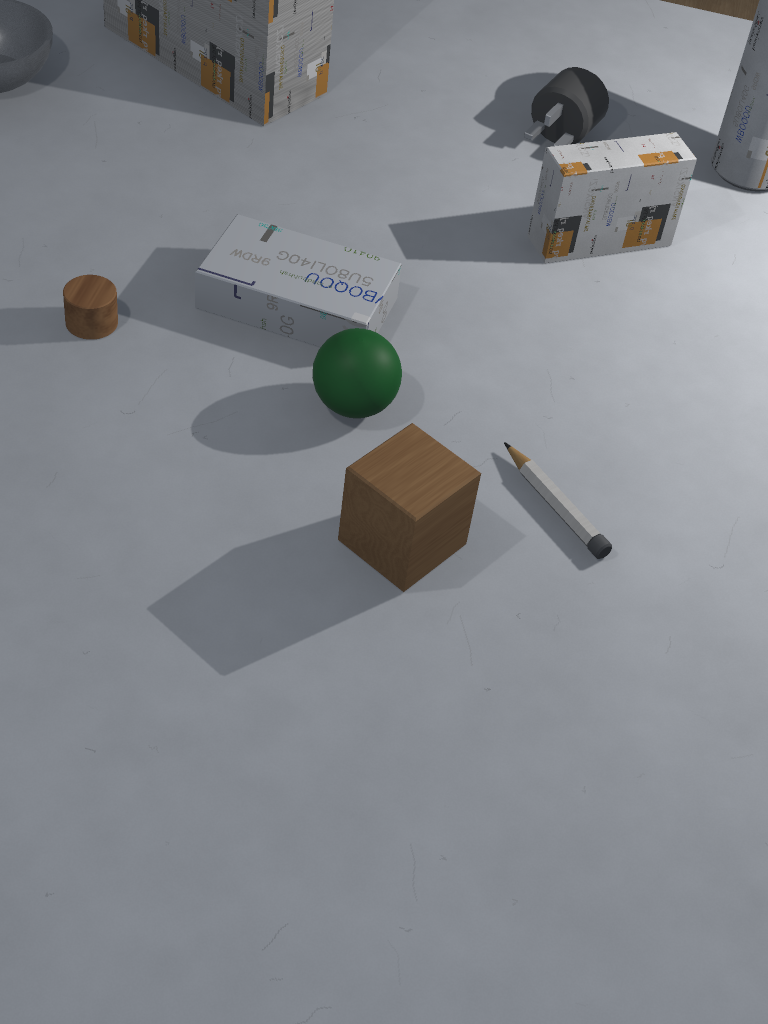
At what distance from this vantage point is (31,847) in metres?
0.628

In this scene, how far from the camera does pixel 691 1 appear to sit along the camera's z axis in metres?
2.479

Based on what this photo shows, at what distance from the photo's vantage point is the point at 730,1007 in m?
0.611

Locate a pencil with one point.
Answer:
(561, 504)

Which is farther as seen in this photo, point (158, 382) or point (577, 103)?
point (577, 103)

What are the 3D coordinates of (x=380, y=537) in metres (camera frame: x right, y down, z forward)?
(-0.002, 0.012, 0.728)

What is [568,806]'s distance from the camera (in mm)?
667

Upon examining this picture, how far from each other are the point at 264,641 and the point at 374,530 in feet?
0.250

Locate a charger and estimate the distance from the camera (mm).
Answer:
(568, 107), 991 mm

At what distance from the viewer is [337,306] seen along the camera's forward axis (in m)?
0.838

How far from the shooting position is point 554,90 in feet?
3.247

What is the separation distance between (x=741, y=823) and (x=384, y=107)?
22.52 inches

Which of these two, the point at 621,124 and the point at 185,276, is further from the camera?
the point at 621,124

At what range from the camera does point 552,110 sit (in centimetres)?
98.5

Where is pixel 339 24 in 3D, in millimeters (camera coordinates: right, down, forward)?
(-33, -357, 1093)

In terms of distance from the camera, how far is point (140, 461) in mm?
782

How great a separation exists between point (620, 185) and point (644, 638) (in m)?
0.306

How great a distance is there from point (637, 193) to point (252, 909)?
1.659 feet

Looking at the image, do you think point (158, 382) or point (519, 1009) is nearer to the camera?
point (519, 1009)
